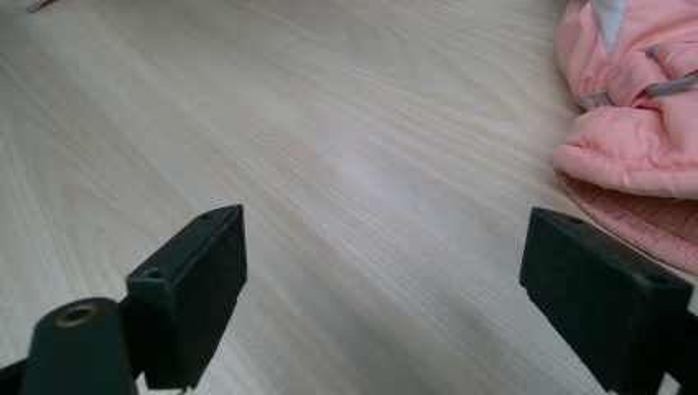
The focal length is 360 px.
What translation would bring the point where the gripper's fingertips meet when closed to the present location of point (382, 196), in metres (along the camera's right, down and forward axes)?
(0.006, -0.007, 0.041)

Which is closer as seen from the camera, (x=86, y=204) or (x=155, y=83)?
(x=86, y=204)

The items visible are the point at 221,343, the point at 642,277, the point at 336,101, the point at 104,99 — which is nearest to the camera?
the point at 642,277

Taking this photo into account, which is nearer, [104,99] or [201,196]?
[201,196]

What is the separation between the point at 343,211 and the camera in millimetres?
152

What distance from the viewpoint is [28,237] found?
16.6 centimetres

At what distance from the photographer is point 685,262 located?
12.1 centimetres

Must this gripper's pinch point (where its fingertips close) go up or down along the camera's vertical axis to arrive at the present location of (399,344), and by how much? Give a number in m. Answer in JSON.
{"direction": "down", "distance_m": 0.044}

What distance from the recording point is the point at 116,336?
0.051 m

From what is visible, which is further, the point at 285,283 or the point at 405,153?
the point at 405,153

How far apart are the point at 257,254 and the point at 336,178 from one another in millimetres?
47

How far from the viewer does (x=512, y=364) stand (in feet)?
0.376

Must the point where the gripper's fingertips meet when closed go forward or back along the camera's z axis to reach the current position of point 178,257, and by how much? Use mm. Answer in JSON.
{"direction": "back", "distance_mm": 46}

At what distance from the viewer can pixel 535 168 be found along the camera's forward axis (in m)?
0.152

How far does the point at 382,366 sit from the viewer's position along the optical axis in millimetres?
119

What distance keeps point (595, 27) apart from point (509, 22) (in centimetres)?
6.5

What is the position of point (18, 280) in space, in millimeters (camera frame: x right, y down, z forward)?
(-142, 36, 154)

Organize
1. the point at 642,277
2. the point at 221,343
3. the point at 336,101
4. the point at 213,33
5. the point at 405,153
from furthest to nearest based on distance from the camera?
the point at 213,33 → the point at 336,101 → the point at 405,153 → the point at 221,343 → the point at 642,277

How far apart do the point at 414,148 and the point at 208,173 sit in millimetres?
99

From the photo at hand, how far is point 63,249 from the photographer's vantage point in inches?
6.28

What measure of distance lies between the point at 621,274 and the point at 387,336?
78 millimetres

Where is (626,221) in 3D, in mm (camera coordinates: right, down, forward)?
(102, 9, 130)

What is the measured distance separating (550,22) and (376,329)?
0.194 meters

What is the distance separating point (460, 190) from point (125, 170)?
6.41 inches

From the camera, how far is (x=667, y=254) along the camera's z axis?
0.405 feet

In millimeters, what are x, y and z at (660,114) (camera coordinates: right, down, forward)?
(101, -27, 114)

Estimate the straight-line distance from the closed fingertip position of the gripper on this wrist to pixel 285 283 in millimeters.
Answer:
50
